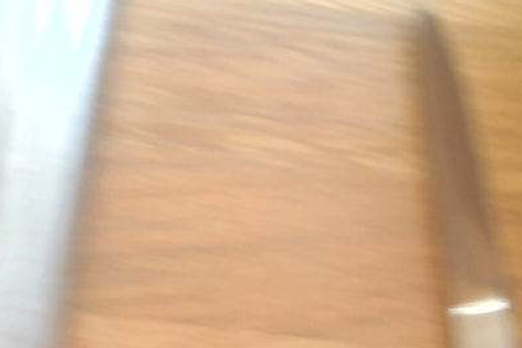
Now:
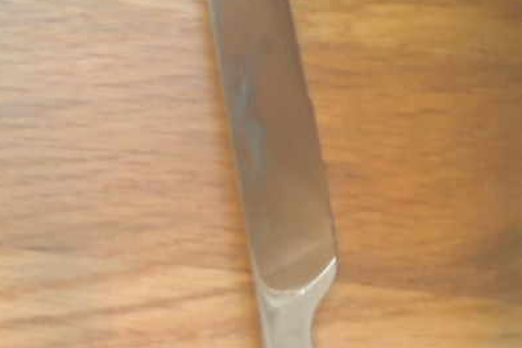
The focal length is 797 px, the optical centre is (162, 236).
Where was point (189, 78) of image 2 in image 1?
[409, 218]
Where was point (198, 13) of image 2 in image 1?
[416, 174]
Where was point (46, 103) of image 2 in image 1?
[309, 235]
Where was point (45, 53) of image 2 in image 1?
[309, 200]
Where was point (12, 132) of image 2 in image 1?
[285, 255]
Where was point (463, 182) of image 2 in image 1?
out of view
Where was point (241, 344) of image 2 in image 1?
out of view
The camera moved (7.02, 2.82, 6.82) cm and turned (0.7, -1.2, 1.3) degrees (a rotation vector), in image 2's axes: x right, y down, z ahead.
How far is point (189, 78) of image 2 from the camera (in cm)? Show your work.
Match in image 1: (409, 218)
Lens distortion: small
Corrected for the turn = (409, 218) rotated by (-0.7, 1.2, -1.3) degrees = (427, 222)
Parallax in x = 427 - 189 = 238 px
Pixels from centre = 427 - 162 = 265 px
Depth = (focal length * move right - pixels from centre * move ahead) / parallax = (797 * 7.02 - 265 * 6.82) / 238 = (5594.94 - 1807.3) / 238 = 3787.64 / 238 = 15.9 cm
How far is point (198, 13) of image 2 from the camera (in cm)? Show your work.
Match in image 1: (416, 174)
Lens distortion: small
Corrected for the turn = (416, 174) rotated by (-0.7, 1.2, -1.3) degrees = (433, 177)
Parallax in x = 433 - 198 = 235 px
Pixels from centre = 433 - 162 = 271 px
Depth = (focal length * move right - pixels from centre * move ahead) / parallax = (797 * 7.02 - 271 * 6.82) / 235 = (5594.94 - 1848.22) / 235 = 3746.72 / 235 = 15.9 cm
